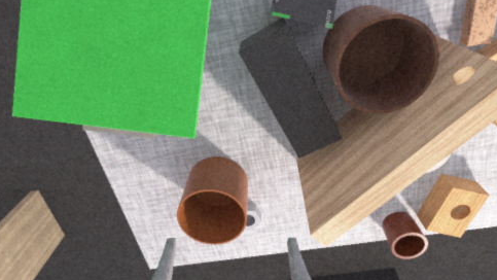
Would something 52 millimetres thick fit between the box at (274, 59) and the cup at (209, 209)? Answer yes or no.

Yes.

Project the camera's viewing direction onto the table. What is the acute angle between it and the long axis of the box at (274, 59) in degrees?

32 deg.

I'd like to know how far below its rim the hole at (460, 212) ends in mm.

9 millimetres.

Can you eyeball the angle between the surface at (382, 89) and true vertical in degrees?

1 deg.

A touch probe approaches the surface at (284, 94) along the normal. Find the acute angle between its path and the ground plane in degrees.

90 deg.

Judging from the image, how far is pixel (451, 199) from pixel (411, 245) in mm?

84 millimetres.

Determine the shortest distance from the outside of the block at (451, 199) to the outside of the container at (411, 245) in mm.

5 millimetres.

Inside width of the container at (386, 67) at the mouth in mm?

80 millimetres.

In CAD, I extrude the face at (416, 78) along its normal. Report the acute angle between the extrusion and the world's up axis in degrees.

89 deg.

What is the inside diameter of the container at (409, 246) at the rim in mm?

37 millimetres.

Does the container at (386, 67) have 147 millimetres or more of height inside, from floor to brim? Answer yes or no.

No.

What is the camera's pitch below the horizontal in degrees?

63 deg.

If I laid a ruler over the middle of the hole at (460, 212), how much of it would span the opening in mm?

24 millimetres.

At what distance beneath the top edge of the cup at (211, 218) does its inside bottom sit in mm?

68 millimetres.

